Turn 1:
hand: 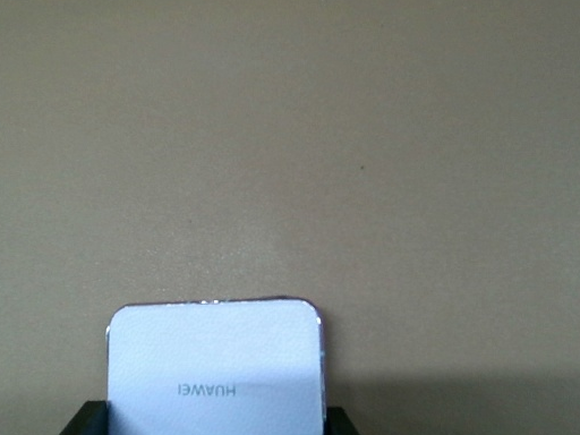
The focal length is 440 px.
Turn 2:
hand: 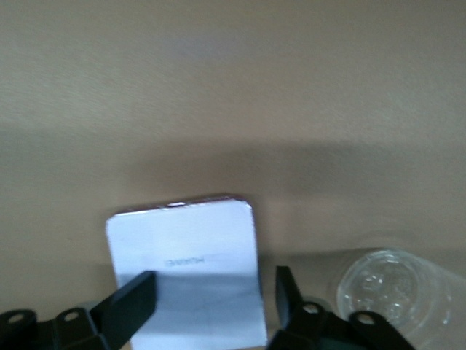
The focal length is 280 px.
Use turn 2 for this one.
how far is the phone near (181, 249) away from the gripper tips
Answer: Around 3 cm
